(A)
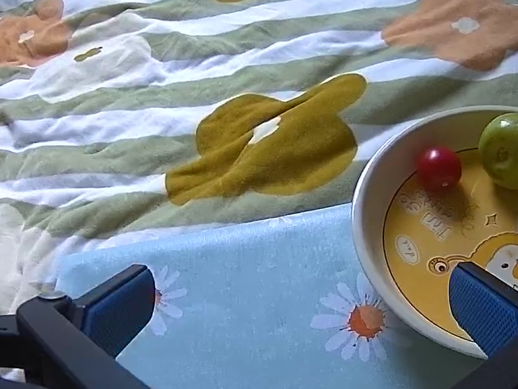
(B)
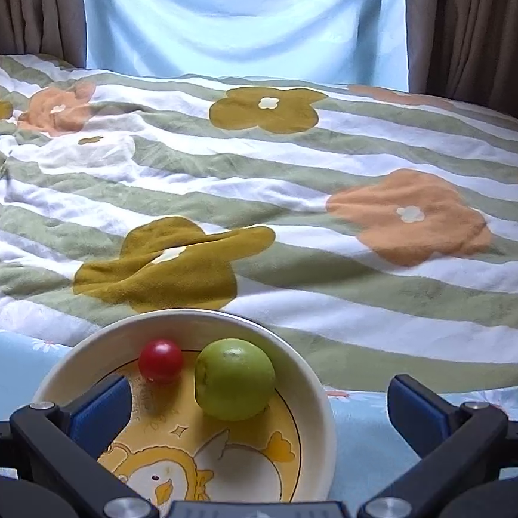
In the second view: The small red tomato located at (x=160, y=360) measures 3.1 cm across.
